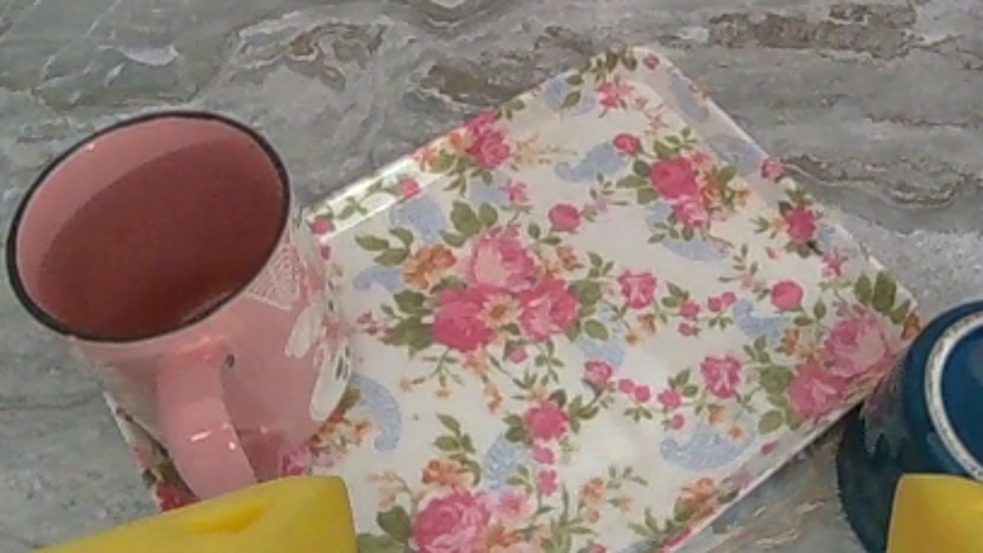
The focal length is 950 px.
Cutting the print down the middle and keeping only the left piece, would you still have most of the pink mug? Answer in JSON.

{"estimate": "yes"}

To back off from the pink mug, should the gripper head right or left in the camera's view? Answer in JSON.

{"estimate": "right"}

